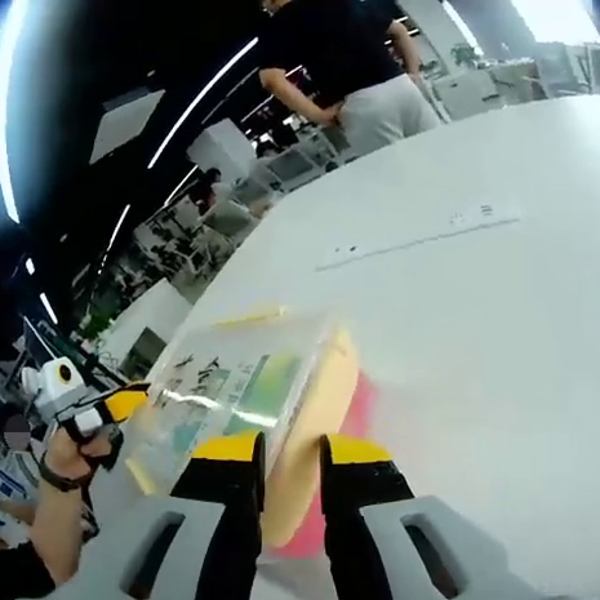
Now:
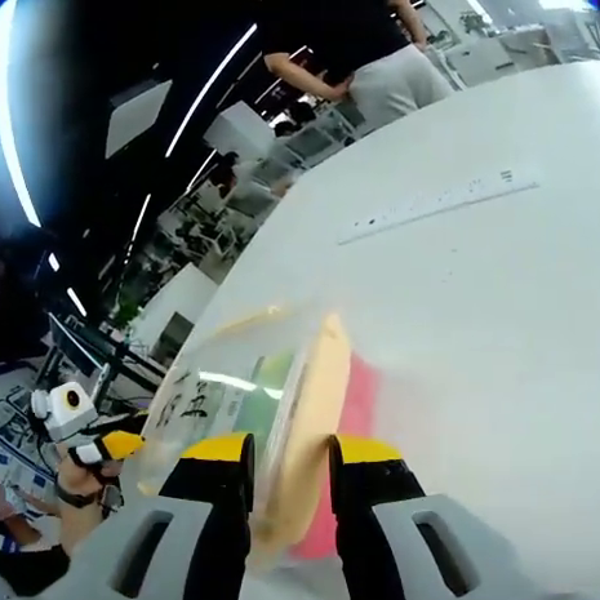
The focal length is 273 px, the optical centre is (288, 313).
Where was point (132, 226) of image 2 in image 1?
[108, 235]
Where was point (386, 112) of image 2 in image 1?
[372, 140]
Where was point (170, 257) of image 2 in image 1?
[144, 271]
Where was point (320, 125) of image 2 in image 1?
[302, 149]
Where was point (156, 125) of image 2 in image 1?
[142, 135]
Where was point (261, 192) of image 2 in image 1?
[239, 212]
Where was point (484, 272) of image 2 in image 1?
[464, 298]
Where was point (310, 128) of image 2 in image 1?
[292, 151]
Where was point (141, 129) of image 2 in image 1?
[127, 137]
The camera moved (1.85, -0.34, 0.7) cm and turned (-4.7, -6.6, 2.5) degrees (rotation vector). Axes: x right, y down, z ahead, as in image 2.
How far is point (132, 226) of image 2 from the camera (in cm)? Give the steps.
Match in image 1: (108, 235)
Lens distortion: too large to triangulate
Depth ~ 472.6 cm
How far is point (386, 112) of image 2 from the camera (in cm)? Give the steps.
Match in image 1: (372, 140)
Lens distortion: too large to triangulate
Depth ~ 83.7 cm
